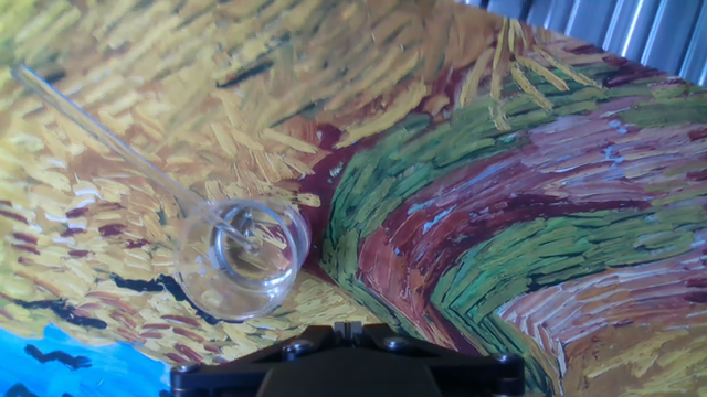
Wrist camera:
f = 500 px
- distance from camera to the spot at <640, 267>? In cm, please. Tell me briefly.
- 48.8 centimeters.
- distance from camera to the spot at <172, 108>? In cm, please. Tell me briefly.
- 49.2 centimeters.
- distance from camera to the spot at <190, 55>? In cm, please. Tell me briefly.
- 48.9 centimeters.
